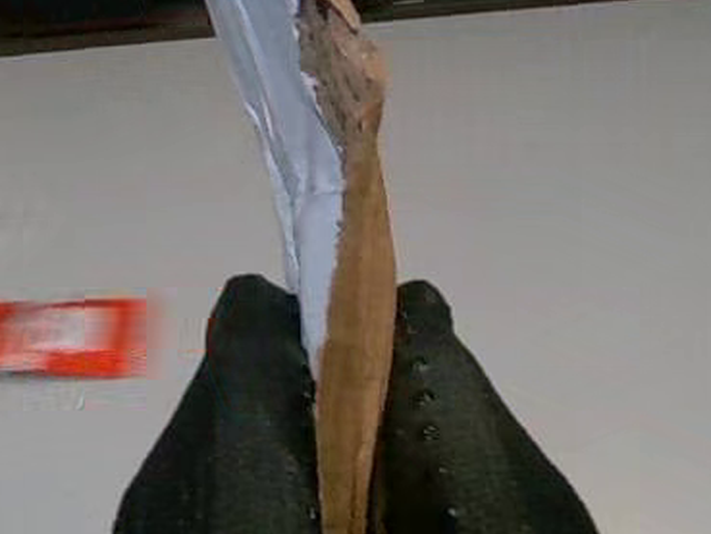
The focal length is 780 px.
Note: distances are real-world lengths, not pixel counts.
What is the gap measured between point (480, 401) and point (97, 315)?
25.5 cm

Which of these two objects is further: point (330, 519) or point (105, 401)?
point (105, 401)

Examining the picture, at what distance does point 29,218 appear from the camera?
36.7 centimetres

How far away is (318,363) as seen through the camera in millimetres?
68

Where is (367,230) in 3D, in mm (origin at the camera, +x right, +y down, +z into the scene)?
(1, -3, 71)

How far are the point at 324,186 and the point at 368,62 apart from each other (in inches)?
0.52

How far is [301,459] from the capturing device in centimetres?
6.2

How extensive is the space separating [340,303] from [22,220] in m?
0.340

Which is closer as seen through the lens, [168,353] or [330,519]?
[330,519]

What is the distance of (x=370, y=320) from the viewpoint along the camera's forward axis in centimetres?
6.9

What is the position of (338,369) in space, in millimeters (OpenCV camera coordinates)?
(-2, 9, 67)

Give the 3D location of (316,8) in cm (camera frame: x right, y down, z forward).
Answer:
(-0.4, -2.8, 8.5)

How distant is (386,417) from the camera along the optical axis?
0.226 ft

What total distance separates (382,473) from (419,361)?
0.010 meters

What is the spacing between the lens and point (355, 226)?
71 millimetres

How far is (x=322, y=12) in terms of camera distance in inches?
3.33

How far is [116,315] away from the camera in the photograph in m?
0.301

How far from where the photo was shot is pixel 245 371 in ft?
0.223
